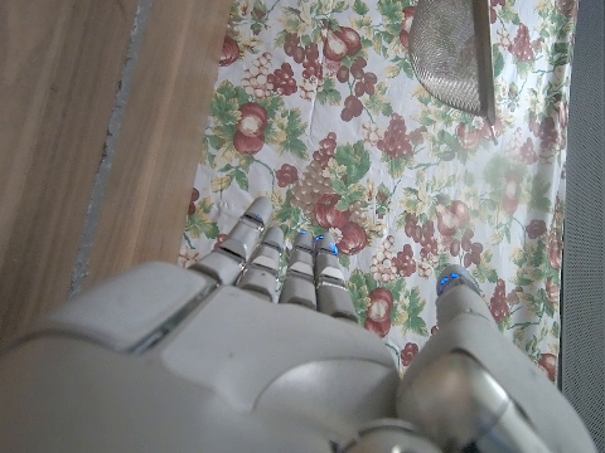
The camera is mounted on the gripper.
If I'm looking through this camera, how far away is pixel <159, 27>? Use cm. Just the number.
32.3
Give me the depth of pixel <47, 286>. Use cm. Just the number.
22.6
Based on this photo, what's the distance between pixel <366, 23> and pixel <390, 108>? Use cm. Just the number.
17.5
